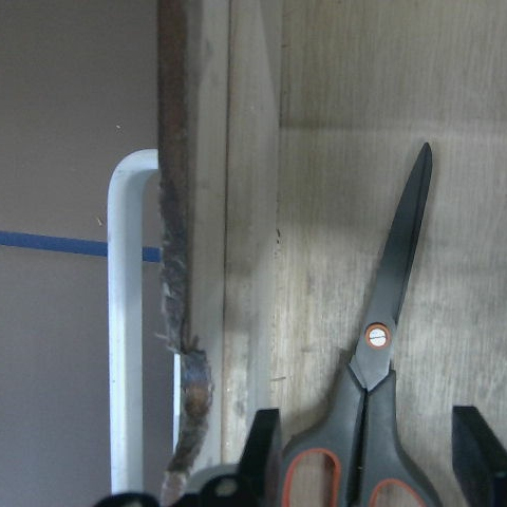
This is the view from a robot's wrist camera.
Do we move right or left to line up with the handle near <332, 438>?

left

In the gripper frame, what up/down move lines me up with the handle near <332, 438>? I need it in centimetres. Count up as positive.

-3

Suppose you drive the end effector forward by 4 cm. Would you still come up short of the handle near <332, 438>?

Yes.

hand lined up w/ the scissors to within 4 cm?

Yes.

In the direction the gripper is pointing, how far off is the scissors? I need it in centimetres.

5

